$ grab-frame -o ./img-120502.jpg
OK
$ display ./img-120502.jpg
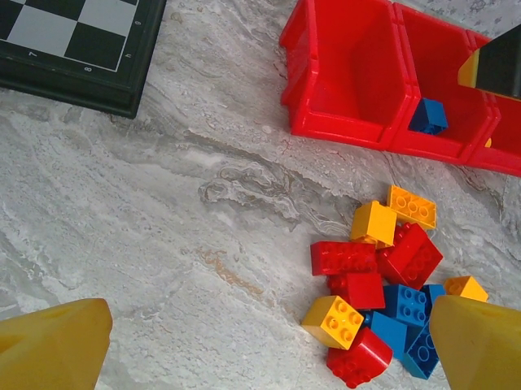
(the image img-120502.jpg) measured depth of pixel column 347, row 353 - 0.27 metres
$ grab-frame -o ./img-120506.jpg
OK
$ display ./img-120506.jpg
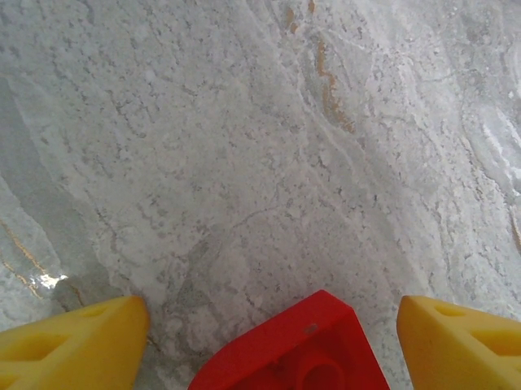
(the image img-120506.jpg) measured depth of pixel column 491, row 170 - 0.12 metres
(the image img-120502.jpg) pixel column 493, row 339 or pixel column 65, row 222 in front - Pixel column 493, row 339
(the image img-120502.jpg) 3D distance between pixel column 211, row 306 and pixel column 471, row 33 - 0.47 metres
